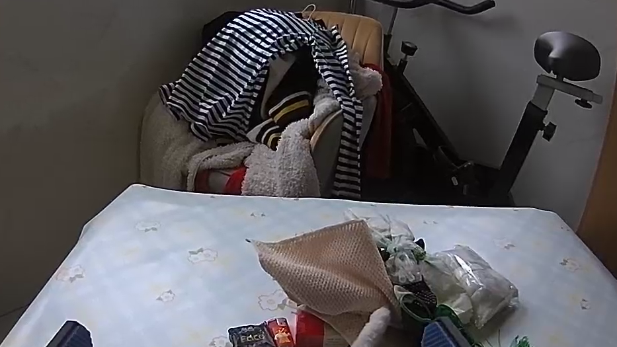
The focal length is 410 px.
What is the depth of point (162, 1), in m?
1.112
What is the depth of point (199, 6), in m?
1.189
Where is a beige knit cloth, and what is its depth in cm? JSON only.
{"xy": [331, 271], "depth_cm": 45.1}
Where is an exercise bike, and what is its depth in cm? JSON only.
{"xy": [420, 181], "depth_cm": 122.2}
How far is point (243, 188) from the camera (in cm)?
94.9
